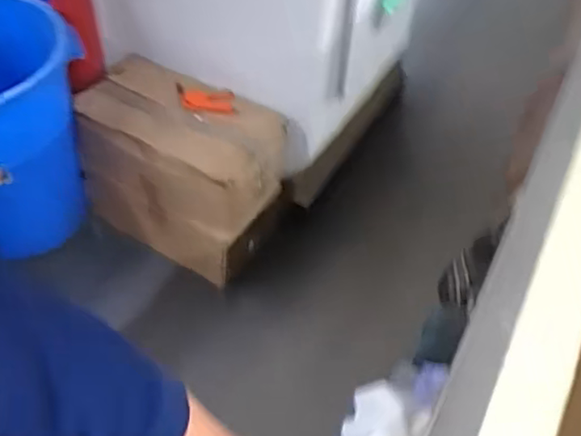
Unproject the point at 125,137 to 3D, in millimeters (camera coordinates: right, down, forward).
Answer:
(-405, -198, 1534)

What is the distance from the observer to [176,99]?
1.57 m

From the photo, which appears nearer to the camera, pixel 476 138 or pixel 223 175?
pixel 223 175

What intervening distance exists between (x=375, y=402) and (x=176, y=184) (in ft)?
2.46

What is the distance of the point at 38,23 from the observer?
1.44 metres

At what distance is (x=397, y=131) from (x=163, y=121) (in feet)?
2.44

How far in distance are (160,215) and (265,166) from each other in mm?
308

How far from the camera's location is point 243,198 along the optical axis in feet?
4.99

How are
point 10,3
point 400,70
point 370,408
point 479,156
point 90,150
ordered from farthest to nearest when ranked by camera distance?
1. point 400,70
2. point 479,156
3. point 90,150
4. point 10,3
5. point 370,408

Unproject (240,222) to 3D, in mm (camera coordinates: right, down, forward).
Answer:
(-127, 10, 1585)

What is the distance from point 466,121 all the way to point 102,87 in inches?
41.98

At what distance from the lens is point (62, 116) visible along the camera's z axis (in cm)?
157.4

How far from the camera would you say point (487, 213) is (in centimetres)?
172.4

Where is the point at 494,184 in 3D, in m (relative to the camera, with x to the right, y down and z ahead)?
(0.566, -0.094, 1.727)

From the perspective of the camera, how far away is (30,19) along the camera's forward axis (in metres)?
1.44

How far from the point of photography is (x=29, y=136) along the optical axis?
4.939 ft

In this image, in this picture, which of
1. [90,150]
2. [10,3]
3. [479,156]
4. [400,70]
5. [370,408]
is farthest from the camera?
[400,70]

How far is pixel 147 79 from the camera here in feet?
5.36

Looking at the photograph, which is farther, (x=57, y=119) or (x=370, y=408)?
(x=57, y=119)

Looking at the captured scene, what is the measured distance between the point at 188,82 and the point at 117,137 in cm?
24.3

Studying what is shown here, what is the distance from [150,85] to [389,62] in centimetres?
79.2

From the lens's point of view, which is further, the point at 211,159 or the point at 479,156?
the point at 479,156

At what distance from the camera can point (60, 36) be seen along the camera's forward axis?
141.9 centimetres
